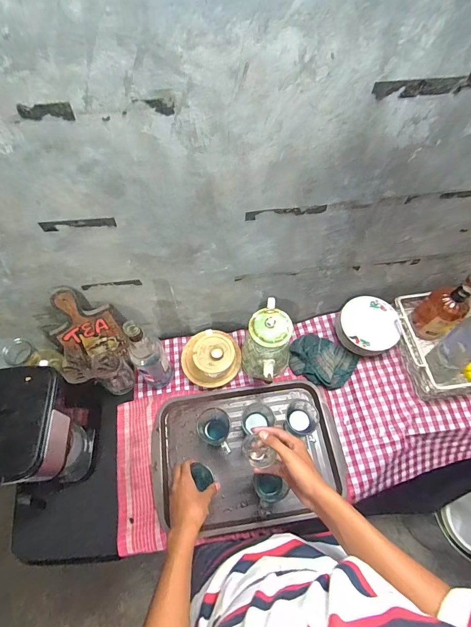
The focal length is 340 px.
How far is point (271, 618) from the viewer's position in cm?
28.7

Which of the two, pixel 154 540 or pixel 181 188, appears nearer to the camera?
pixel 181 188

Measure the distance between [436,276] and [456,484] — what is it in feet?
3.363

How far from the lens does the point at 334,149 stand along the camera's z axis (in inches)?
19.67

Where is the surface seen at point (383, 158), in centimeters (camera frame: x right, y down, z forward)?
(23.2, -24.4, 52.6)

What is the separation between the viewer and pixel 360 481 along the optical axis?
76.9 cm

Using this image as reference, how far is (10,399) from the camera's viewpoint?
604mm

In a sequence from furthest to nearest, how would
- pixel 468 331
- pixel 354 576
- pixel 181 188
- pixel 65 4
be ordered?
pixel 468 331 → pixel 181 188 → pixel 354 576 → pixel 65 4

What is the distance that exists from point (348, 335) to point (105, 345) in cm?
60.6

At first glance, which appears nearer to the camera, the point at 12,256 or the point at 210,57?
the point at 210,57

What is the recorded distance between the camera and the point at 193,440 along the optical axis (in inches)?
31.97

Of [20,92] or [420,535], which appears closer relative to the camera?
[20,92]

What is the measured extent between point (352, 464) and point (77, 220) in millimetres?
771

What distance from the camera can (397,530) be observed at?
1369 millimetres

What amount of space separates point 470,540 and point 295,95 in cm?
171.3

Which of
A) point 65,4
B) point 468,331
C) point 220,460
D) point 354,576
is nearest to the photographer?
point 65,4

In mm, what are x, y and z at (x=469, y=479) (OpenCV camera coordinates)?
(940, 668, 1352)

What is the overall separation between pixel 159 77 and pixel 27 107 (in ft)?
0.532

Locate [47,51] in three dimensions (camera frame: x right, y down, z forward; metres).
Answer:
(-0.198, -0.276, 0.355)

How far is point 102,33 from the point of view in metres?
0.347

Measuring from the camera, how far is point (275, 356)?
2.524 feet

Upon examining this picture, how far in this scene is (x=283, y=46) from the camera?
0.375m

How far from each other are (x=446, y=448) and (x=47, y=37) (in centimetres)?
107.3
